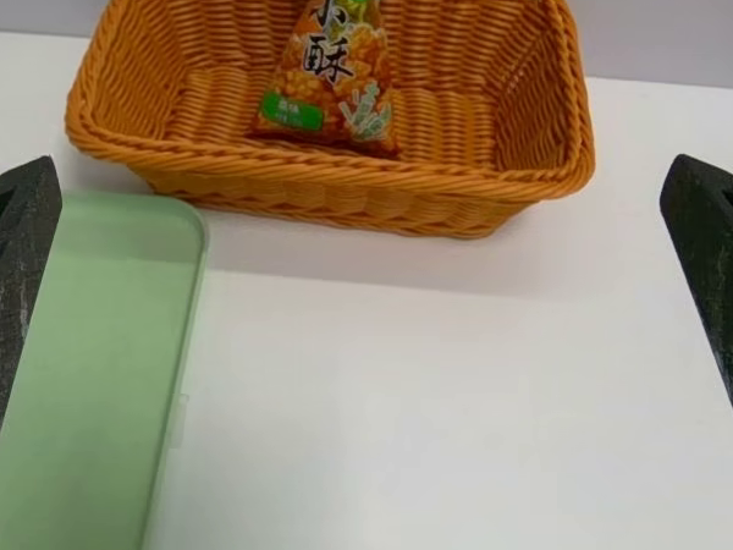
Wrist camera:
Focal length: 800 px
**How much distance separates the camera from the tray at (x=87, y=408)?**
about 16.4 in

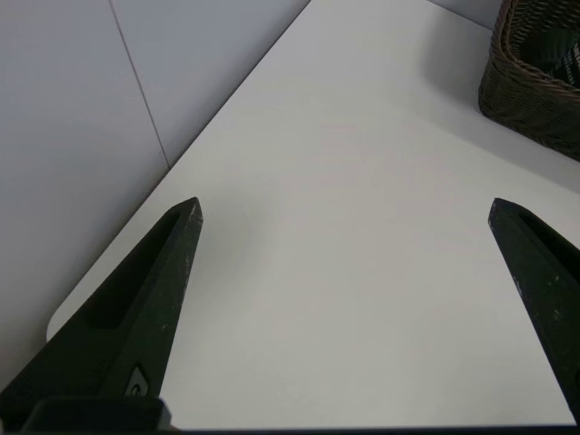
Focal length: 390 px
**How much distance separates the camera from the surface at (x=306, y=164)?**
about 15.9 in

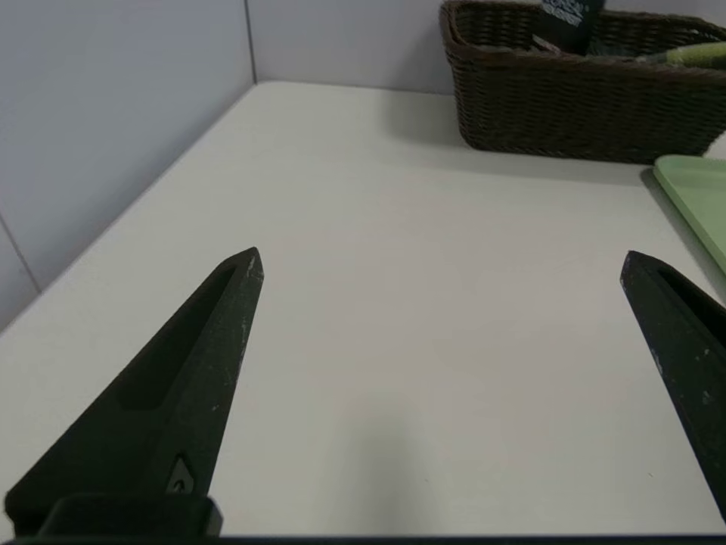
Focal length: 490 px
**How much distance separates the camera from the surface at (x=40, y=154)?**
about 12.0 in

